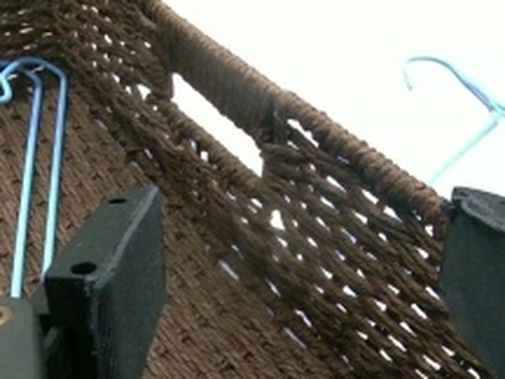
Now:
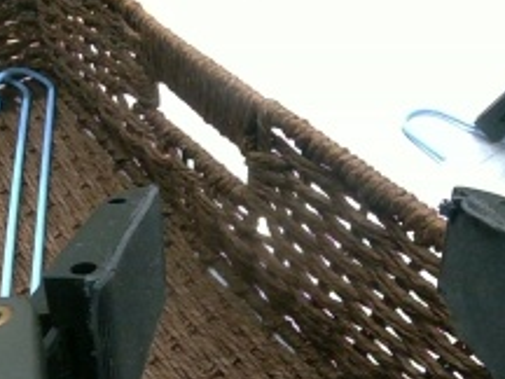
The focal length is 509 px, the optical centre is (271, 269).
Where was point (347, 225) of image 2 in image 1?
[363, 219]
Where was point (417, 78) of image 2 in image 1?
[430, 74]
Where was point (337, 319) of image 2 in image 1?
[351, 314]
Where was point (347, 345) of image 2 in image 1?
[359, 340]
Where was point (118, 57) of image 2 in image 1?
[132, 47]
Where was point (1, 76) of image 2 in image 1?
[14, 65]
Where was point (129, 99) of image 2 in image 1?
[143, 90]
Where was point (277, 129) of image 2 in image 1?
[293, 122]
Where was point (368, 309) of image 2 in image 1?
[382, 305]
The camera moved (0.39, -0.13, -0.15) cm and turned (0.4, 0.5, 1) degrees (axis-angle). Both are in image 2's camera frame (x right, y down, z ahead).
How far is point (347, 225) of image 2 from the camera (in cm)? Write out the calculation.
In image 1: (363, 219)
Lens distortion: small
Corrected for the turn = (363, 219) rotated by (-0.4, -0.5, -1) degrees = (358, 221)
Shift in x = 358 - 347 = 11 px
Pixels from centre = 358 - 271 = 87 px
Depth = (focal length × move right - pixels from centre × move ahead) / shift = (509 × 0.39 - 87 × (-0.15)) / 11 = (198.51 - (-13.05)) / 11 = 211.56 / 11 = 19.2 cm
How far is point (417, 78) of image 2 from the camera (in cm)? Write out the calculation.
In image 1: (430, 74)
Lens distortion: small
Corrected for the turn = (430, 74) rotated by (-0.4, -0.5, -1) degrees = (421, 76)
Shift in x = 421 - 417 = 4 px, too small to triangulate
Depth by eye ≈ 43.1 cm
